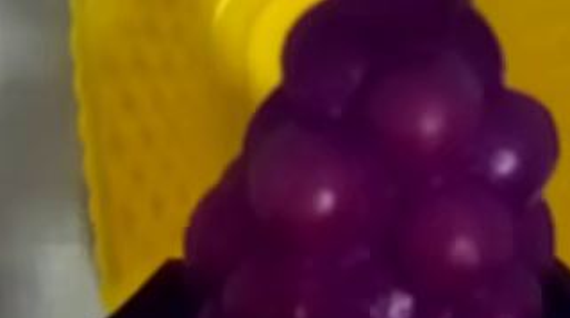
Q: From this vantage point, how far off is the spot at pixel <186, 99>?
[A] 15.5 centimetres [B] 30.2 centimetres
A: B
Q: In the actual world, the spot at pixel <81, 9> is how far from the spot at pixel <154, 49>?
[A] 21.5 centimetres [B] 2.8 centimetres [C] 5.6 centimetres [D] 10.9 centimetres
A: C
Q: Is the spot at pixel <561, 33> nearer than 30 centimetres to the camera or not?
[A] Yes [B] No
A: A
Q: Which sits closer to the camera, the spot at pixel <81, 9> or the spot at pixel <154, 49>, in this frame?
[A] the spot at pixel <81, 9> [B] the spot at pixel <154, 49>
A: A
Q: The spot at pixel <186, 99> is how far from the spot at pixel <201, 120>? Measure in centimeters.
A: 1.6 centimetres
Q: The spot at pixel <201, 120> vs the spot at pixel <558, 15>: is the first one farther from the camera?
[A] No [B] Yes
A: B
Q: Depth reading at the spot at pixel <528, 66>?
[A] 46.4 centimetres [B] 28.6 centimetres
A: B
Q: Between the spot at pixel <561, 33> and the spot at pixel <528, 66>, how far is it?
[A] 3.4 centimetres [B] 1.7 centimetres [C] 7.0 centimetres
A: A
